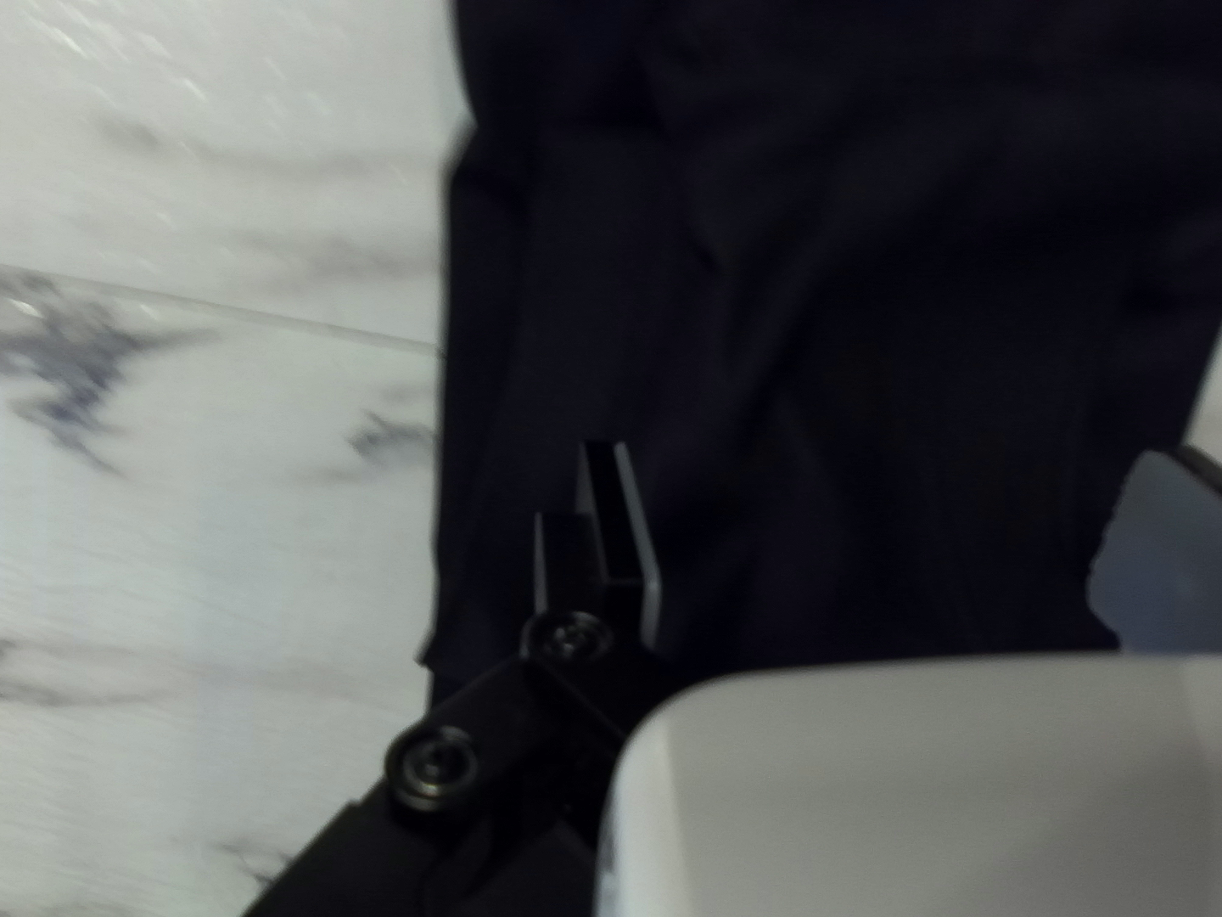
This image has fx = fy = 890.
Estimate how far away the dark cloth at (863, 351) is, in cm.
21.4
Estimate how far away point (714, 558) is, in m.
0.239
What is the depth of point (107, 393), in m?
0.244
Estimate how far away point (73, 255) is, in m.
0.230
